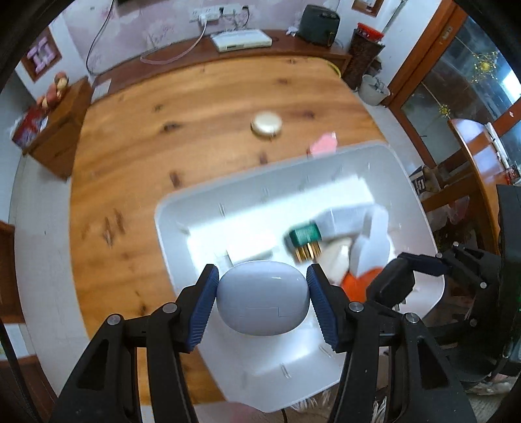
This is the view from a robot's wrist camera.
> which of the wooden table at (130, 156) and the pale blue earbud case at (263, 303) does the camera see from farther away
The wooden table is more distant.
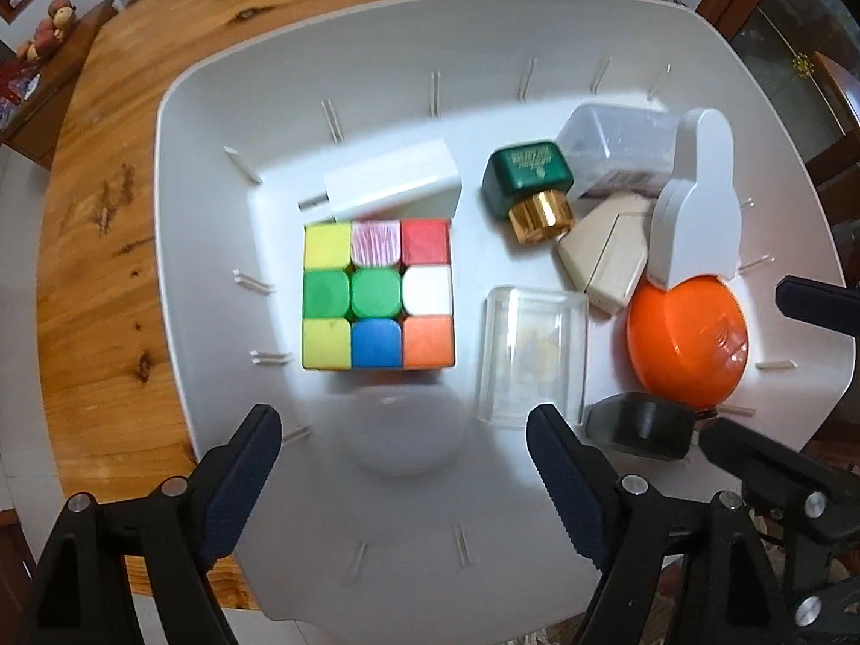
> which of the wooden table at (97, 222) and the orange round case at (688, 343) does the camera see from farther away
The wooden table is more distant.
